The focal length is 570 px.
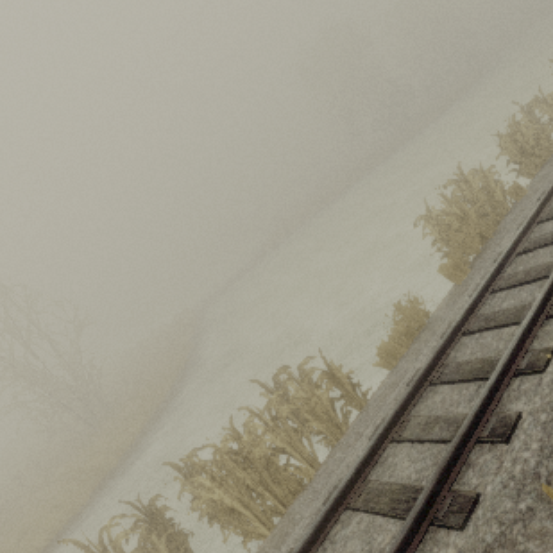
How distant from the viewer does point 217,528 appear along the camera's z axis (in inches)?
459

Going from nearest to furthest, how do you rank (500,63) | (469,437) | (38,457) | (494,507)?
(494,507)
(469,437)
(38,457)
(500,63)

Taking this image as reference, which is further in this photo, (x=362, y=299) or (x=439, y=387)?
(x=362, y=299)

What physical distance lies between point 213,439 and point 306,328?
4705 mm

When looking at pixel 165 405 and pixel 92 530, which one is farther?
pixel 165 405

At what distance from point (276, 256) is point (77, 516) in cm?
2526

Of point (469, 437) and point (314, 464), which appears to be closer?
point (469, 437)

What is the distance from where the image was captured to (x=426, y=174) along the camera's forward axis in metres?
28.4

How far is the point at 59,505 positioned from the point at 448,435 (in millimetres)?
17245

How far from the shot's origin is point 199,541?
38.7ft

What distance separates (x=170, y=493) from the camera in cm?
1530

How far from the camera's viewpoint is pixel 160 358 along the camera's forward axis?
33942mm

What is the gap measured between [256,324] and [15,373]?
36.9 ft

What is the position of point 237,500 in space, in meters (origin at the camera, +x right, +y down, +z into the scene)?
(-0.49, 3.32, 9.09)

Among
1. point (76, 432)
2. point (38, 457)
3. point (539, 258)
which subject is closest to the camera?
point (539, 258)

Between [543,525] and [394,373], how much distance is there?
4.83 meters

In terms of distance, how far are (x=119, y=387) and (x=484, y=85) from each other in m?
34.6

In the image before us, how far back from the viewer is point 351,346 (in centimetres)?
1462

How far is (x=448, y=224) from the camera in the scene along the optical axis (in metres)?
12.8

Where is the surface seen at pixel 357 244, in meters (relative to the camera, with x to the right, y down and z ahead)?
(3.74, -1.48, 25.64)

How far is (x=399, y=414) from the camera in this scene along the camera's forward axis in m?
7.46

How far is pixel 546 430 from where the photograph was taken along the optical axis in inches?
211
